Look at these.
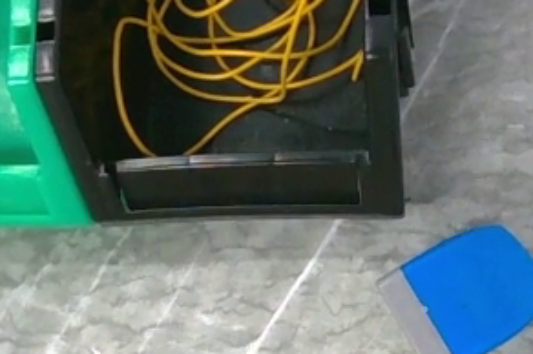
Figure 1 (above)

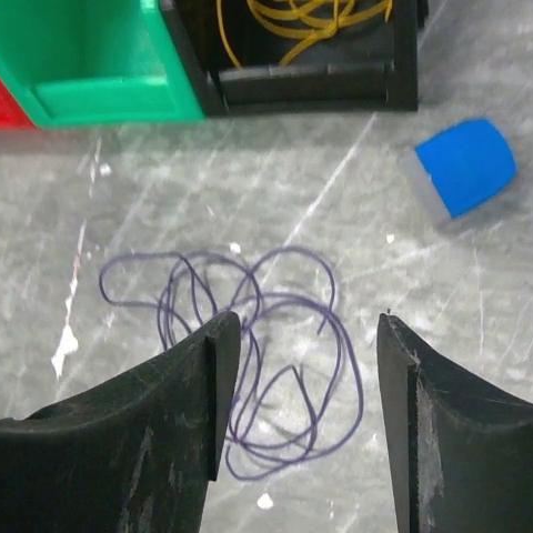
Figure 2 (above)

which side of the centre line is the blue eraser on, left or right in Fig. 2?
Right
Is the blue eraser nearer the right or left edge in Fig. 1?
Right
